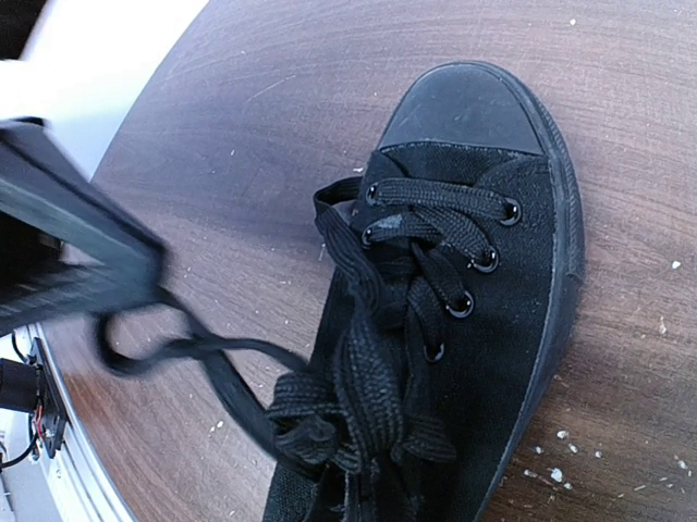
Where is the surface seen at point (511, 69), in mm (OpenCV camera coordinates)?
(85, -103, 170)

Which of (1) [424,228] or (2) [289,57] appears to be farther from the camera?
(2) [289,57]

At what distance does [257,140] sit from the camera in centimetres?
25.3

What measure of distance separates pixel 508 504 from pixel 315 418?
0.09 meters

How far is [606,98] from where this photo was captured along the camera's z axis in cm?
13.8

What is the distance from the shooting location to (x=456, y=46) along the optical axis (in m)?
0.19

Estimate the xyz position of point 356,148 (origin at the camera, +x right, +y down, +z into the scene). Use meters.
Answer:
(0.001, -0.062, 0.202)

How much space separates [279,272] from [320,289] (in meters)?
0.03

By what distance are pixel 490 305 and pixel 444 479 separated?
0.185 feet

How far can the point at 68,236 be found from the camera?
0.257 feet

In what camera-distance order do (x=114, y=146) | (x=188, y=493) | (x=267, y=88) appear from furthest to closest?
(x=114, y=146) > (x=267, y=88) > (x=188, y=493)

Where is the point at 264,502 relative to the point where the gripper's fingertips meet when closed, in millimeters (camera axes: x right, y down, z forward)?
(-47, 68, 61)

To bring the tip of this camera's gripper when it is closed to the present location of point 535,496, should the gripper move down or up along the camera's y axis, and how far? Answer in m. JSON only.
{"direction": "down", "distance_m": 0.032}

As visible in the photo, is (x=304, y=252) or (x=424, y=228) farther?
(x=304, y=252)

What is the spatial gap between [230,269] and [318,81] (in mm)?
146

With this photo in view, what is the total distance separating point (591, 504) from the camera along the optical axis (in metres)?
0.09

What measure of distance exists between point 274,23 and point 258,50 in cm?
4.4

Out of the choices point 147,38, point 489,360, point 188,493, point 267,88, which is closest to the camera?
point 489,360

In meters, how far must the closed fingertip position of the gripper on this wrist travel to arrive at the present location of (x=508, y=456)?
0.04

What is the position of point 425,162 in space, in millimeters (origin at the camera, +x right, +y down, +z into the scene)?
(24, -33, 122)

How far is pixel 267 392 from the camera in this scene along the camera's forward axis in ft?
0.57

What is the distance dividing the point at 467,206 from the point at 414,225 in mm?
18

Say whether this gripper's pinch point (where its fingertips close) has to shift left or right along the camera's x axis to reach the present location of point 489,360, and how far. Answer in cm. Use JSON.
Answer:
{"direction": "right", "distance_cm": 3.8}

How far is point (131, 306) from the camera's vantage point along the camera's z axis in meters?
0.09

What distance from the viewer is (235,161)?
0.843ft

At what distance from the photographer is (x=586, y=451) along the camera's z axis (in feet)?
0.33
